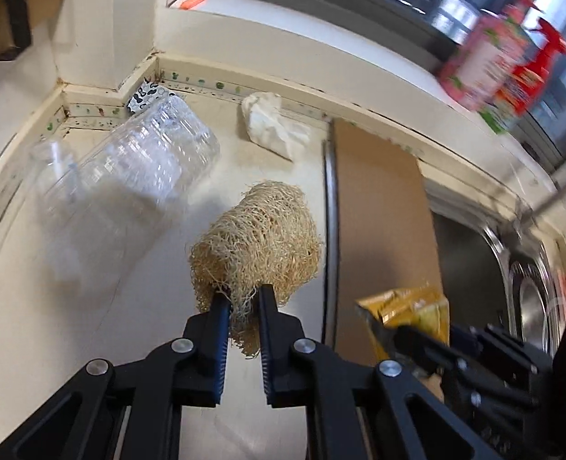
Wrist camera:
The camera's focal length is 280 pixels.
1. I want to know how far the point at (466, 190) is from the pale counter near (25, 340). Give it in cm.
70 cm
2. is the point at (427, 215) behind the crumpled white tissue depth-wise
yep
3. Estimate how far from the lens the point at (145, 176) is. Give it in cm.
22 cm
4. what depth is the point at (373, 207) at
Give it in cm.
33 cm
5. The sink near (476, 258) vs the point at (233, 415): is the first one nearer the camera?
nope
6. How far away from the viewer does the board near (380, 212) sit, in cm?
33 cm
